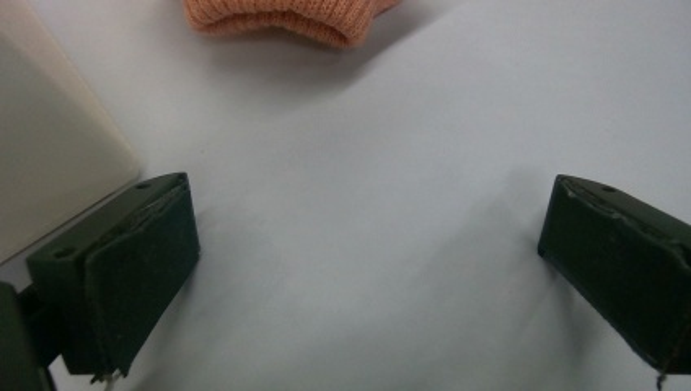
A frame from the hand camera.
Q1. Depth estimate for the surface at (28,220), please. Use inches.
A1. Depth: 3.4 in.

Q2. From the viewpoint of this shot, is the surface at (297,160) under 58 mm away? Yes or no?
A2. no

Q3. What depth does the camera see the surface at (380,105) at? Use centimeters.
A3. I'd estimate 11.6 cm.

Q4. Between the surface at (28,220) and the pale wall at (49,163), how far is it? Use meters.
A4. Looks like 0.019 m.

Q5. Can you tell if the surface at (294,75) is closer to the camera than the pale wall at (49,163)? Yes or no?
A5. no

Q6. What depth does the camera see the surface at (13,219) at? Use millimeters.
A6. Looks like 84 mm.

